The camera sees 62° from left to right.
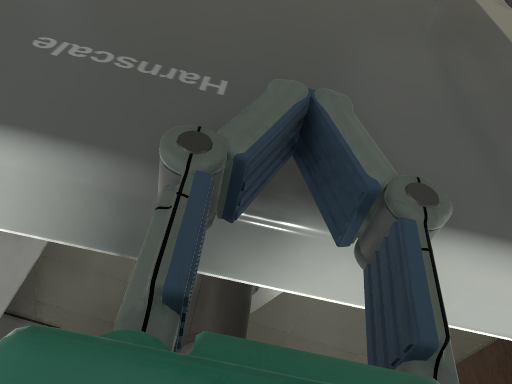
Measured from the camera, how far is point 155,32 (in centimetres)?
22.2

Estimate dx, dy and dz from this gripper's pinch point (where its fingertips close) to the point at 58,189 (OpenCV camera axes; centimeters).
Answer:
(-8.3, 1.7, 2.4)

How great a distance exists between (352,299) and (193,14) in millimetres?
183

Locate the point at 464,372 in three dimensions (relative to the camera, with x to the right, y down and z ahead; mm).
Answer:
(995, 861, 2017)

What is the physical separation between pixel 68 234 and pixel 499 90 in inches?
10.07

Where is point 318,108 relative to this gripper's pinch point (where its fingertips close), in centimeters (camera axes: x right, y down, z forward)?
(0.4, -0.5, -0.9)

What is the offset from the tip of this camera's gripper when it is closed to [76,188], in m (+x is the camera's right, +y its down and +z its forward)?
(-0.076, 0.016, 0.023)

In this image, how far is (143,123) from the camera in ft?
0.54

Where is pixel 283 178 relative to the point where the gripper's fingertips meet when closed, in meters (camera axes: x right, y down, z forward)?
(-0.003, 0.013, 0.031)

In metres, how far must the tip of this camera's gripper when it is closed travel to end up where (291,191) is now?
0.03

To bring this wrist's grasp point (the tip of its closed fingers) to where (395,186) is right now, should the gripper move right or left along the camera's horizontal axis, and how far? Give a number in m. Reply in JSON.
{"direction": "right", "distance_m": 0.018}

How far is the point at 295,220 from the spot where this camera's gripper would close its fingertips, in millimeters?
37

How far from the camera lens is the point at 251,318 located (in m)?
2.02

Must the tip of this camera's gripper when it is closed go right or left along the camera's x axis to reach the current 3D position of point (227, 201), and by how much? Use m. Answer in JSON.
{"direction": "left", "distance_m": 0.020}

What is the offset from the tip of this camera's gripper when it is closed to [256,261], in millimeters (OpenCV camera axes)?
(-13, 44, 39)

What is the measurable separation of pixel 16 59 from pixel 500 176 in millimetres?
215

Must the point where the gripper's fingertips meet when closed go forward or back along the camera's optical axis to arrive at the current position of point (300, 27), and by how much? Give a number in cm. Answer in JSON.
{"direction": "forward", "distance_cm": 14.4}

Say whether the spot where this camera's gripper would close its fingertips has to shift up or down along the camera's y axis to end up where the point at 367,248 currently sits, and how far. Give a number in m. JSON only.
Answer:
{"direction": "down", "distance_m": 0.031}

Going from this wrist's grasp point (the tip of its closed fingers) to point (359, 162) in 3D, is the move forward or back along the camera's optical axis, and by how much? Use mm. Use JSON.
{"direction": "back", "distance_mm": 24}

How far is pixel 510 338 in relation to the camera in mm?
201
